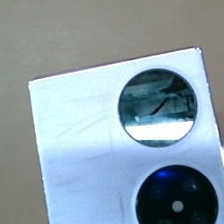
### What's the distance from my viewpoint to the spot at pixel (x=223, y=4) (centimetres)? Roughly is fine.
That's 30cm.

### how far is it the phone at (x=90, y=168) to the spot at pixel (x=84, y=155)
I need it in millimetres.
Just about 6mm.

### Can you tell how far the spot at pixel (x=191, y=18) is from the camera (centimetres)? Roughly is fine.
It's about 30cm away.

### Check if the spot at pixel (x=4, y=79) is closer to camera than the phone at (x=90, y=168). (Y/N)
N

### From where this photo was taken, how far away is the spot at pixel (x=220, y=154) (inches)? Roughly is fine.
Approximately 5in.

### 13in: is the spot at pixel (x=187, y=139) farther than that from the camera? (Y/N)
N

